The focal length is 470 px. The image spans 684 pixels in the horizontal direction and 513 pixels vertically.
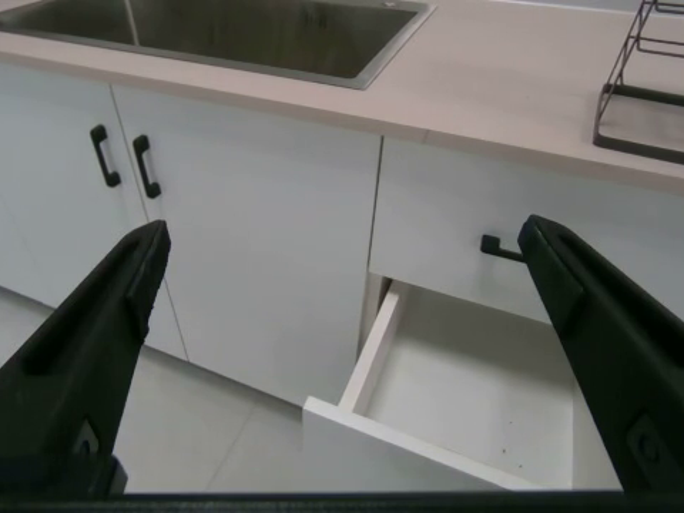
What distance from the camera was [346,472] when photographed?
53.8 centimetres

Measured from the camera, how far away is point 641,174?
1.513 feet

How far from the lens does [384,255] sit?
2.138ft

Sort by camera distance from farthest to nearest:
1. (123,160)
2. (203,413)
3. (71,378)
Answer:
(203,413), (123,160), (71,378)

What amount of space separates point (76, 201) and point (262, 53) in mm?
485

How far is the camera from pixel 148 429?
1.006 m

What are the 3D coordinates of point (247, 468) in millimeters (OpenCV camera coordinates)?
(-200, 445, 962)

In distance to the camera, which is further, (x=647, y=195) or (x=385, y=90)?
(x=385, y=90)

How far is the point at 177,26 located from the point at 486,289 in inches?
34.56

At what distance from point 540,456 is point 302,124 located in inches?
22.16

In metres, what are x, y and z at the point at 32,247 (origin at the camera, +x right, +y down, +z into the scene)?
(-0.672, -0.020, 0.973)

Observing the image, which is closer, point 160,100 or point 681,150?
point 681,150

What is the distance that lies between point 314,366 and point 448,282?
342 millimetres

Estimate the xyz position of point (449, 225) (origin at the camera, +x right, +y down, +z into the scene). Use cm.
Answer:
(13.1, -3.7, 58.7)

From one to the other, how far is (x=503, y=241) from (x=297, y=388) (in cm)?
53.2

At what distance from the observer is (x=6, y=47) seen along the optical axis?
0.664m

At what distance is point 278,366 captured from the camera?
90.7 centimetres

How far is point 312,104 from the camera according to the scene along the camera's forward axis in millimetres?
541

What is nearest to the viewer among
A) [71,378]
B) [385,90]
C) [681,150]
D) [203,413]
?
[71,378]

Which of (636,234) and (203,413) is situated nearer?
(636,234)

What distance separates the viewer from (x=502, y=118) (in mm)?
535

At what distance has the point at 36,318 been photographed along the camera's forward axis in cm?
118.5

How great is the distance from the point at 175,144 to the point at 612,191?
0.547 metres
